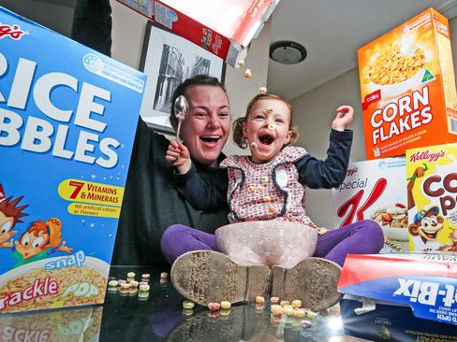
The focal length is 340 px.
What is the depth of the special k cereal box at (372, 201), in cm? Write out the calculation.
Edges: (387, 157), (386, 251)
Physical size ≈ 28.9 cm
Size in the image = sqrt((387 - 386)^2 + (251 - 157)^2) = 94 px
Depth = focal length * physical size / size in the image = 340 * 28.9 / 94 = 104.5 cm
